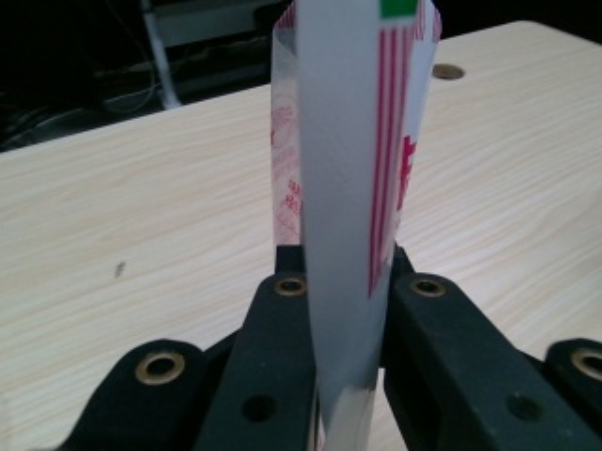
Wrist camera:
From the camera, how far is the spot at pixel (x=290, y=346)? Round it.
0.06 metres

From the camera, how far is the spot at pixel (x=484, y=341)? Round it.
0.06 metres

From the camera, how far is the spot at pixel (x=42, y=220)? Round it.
0.34 metres

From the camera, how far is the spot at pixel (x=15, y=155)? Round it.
0.41 metres

